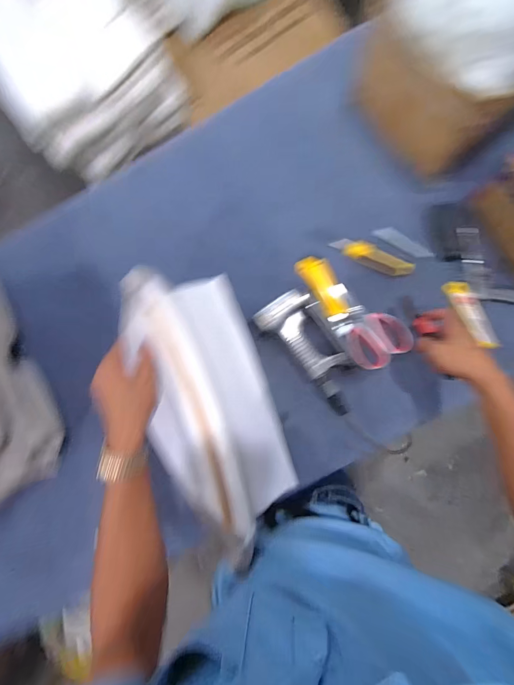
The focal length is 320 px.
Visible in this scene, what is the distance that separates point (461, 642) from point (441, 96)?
0.656 meters

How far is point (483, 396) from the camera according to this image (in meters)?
0.429

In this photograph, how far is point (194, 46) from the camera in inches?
52.78

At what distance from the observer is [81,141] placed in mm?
1024

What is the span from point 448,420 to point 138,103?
1.635 m

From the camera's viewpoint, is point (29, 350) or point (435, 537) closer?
point (29, 350)

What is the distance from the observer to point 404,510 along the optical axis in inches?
50.83

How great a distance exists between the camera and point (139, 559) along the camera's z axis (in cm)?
36.5

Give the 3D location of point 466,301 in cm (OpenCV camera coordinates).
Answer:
(39.4, -7.7, 59.7)

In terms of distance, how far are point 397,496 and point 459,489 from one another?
0.786 ft

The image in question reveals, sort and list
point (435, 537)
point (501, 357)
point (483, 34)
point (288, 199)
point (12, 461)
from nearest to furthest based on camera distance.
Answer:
point (483, 34), point (12, 461), point (501, 357), point (288, 199), point (435, 537)

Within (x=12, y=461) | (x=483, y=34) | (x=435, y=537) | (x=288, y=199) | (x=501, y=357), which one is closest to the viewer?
(x=483, y=34)

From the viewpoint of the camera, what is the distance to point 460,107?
0.480 metres

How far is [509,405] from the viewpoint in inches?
15.84

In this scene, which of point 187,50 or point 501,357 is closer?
point 501,357

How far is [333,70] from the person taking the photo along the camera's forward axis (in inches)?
27.84

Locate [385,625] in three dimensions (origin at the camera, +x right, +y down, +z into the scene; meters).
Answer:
(0.099, 0.216, 0.243)

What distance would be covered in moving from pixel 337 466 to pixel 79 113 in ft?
4.026

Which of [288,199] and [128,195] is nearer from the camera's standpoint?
[128,195]

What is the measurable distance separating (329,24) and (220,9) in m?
0.464

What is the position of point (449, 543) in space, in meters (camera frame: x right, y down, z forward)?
(0.752, 0.785, 1.242)

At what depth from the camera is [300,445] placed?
0.639 metres

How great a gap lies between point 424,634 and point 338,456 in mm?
423
